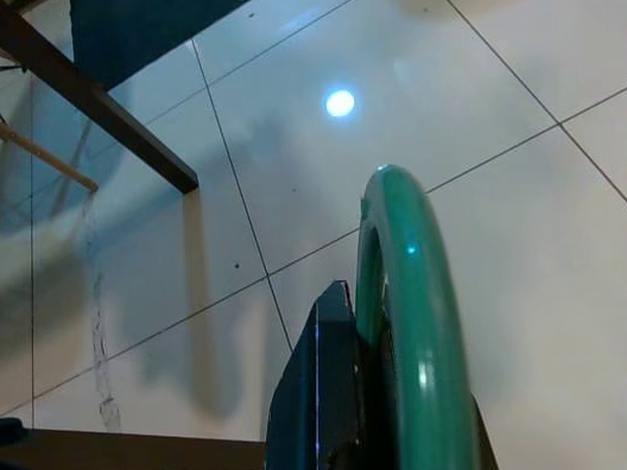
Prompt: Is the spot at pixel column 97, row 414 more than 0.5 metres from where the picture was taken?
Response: Yes

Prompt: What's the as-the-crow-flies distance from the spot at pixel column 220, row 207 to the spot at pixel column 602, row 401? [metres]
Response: 0.736 metres

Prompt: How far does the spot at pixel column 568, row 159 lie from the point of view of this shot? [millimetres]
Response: 766 millimetres

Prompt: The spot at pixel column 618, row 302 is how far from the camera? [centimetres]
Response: 64.5 centimetres

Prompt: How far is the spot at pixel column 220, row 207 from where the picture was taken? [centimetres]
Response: 100.4 centimetres

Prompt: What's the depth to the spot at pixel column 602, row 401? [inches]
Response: 23.7 inches

